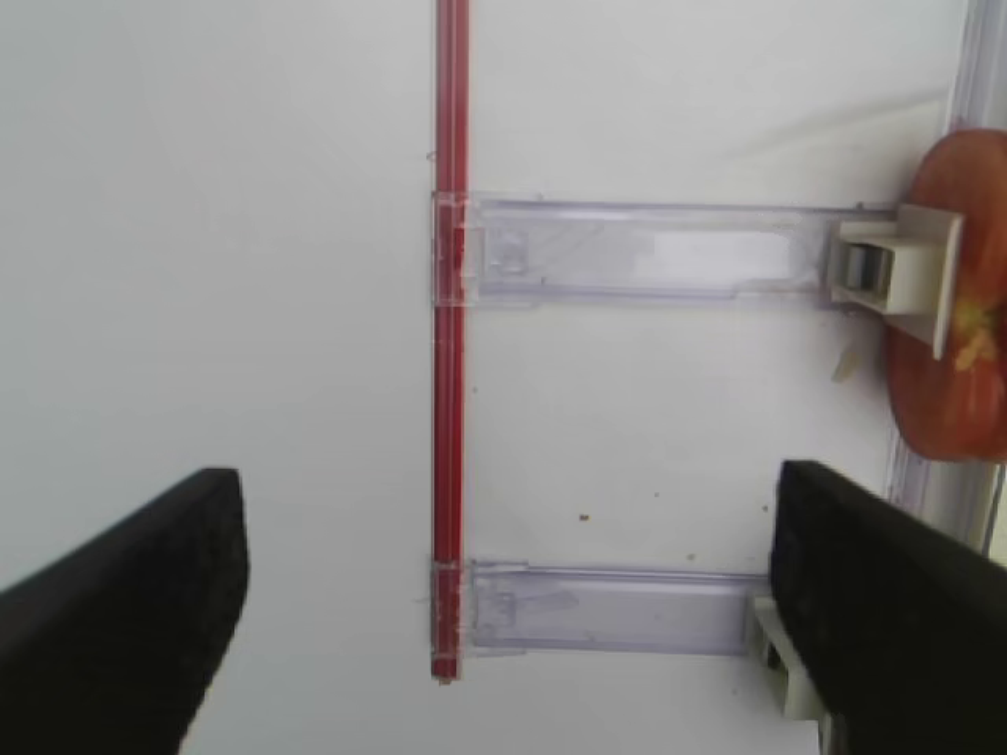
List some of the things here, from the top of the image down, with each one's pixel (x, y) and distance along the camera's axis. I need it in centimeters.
1. red plastic strip: [452, 46], 24.9 cm
2. clear plastic strip: [518, 250], 26.5 cm
3. white plastic clip: [903, 269], 21.9 cm
4. clear plastic strip: [908, 474], 28.3 cm
5. clear plastic strip: [520, 607], 30.2 cm

